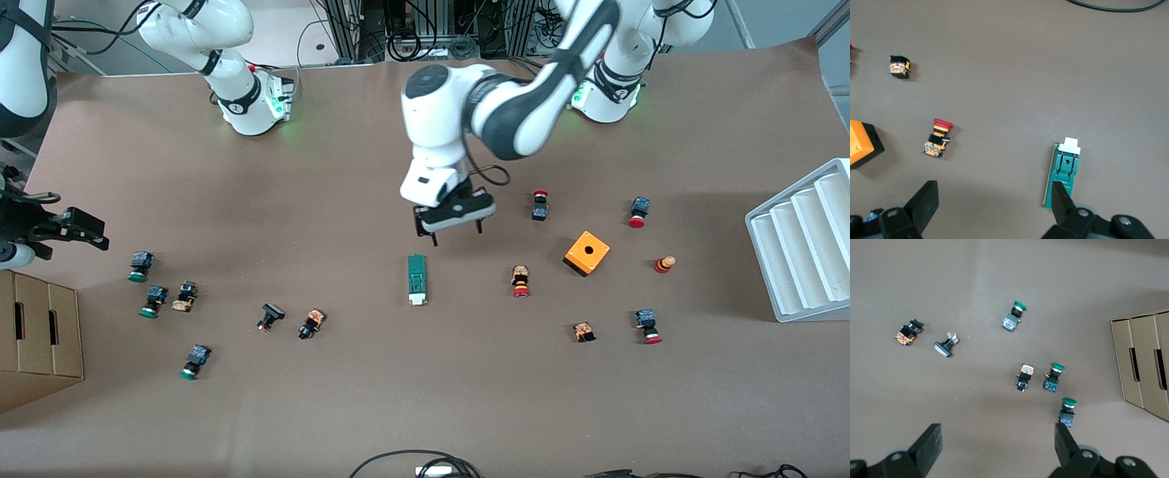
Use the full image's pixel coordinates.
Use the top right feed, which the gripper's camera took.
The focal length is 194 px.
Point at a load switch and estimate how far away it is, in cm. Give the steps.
Location: (1063, 174)
Endpoints: (1049, 171), (1074, 176)
Span in the image = sqrt((1074 - 1049)**2 + (176 - 171)**2) = 25 px
Real span ~ 4.8 cm
Distance from the camera = focal length * real span / span in the image = 194 * 4.8 / 25 = 37.2 cm
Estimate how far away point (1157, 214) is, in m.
0.360
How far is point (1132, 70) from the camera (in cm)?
41.6
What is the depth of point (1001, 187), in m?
0.388
